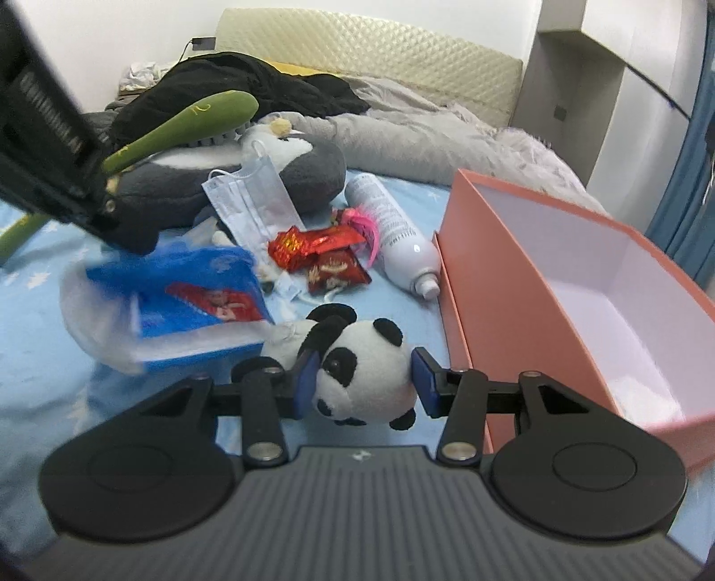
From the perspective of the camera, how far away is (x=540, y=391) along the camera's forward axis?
0.079 meters

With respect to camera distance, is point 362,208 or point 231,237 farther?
point 362,208

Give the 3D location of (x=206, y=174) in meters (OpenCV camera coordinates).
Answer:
(-0.176, -0.114, 0.332)

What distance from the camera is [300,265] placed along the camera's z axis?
33.9cm

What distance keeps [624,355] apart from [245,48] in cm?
211.7

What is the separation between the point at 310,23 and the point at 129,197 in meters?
1.770

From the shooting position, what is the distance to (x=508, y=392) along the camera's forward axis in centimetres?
8.4

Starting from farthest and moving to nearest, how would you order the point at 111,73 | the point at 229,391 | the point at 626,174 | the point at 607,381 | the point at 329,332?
the point at 626,174, the point at 111,73, the point at 607,381, the point at 329,332, the point at 229,391

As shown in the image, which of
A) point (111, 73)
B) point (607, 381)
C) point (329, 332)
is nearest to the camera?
point (329, 332)

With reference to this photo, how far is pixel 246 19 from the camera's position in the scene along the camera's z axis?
1418 mm

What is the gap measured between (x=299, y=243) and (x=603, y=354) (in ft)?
1.221

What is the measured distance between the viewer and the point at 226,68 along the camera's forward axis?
53.4cm

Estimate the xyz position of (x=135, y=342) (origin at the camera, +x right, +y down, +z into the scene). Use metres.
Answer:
(-0.118, 0.034, 0.140)

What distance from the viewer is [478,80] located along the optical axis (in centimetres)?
161.0

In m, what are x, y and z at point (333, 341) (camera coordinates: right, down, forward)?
(-0.013, 0.028, 0.142)

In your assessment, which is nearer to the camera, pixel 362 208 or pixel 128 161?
pixel 128 161

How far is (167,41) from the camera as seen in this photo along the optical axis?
1.370 metres

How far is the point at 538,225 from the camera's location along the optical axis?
388 mm

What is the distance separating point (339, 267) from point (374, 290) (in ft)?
0.140

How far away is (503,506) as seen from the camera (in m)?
0.041

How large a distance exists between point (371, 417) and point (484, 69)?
2.042 m

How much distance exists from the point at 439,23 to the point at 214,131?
1847 millimetres

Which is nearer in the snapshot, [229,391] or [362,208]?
[229,391]
